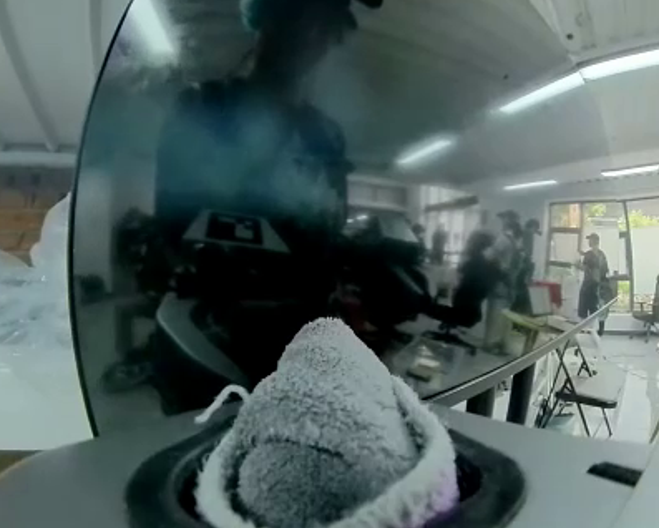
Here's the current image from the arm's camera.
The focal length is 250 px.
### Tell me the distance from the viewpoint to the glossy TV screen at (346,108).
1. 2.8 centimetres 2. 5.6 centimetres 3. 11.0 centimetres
3

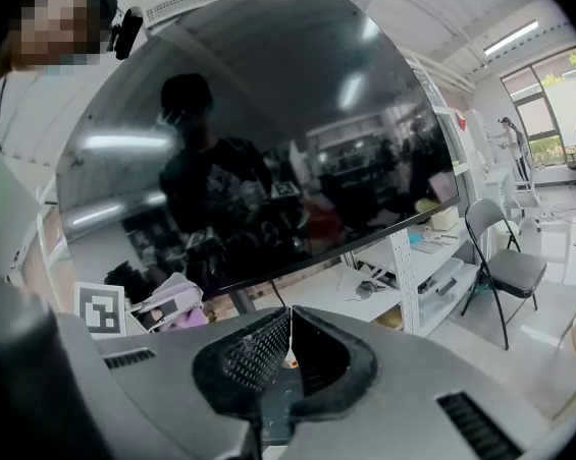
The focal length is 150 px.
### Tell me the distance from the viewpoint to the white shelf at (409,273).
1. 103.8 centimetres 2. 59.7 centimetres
2

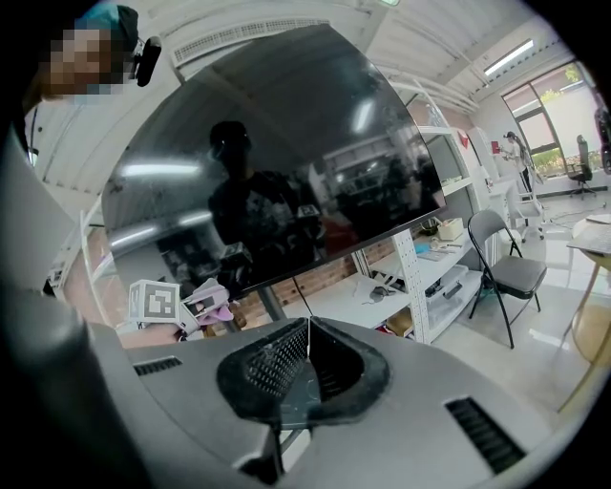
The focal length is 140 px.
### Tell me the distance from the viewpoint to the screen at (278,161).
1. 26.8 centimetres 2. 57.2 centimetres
1

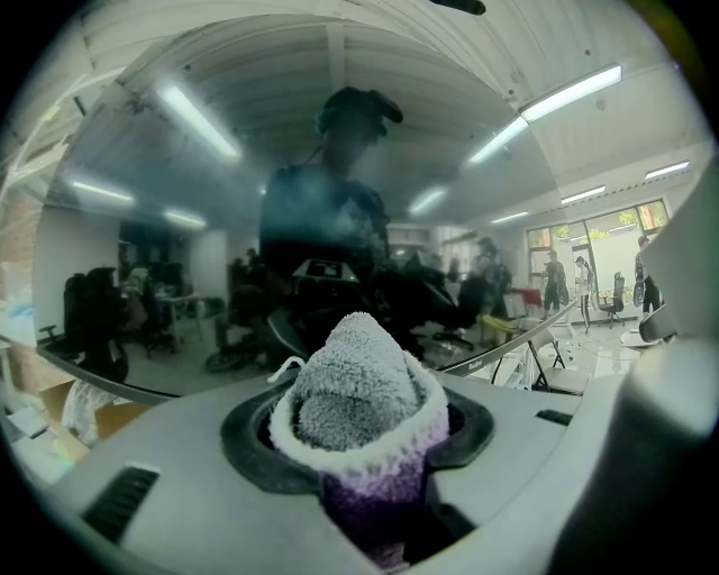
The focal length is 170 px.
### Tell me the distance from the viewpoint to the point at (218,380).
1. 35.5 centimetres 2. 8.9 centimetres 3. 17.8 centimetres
2

